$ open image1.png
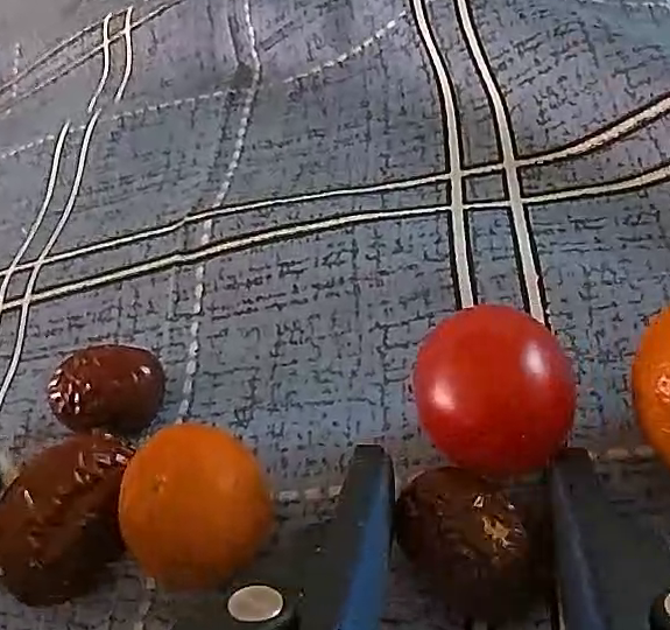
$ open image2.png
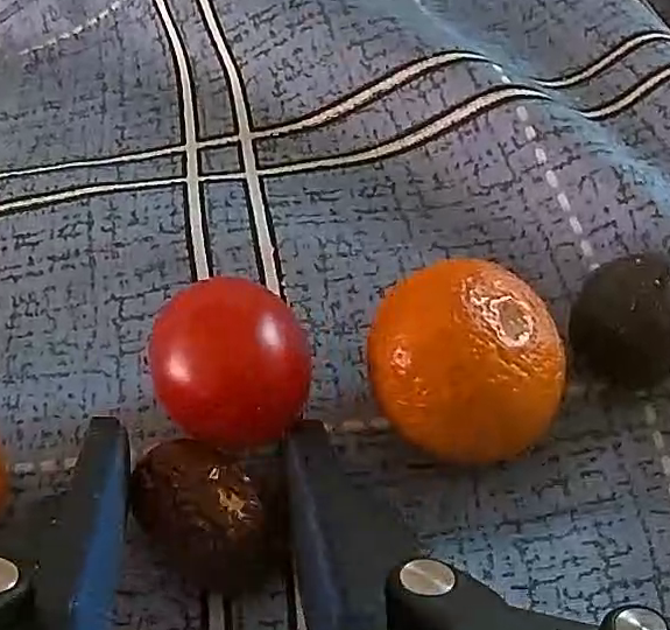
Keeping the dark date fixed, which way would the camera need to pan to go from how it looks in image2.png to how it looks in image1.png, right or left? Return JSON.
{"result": "left"}

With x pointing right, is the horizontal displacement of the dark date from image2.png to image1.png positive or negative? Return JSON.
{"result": "positive"}

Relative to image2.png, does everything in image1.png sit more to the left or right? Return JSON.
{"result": "right"}

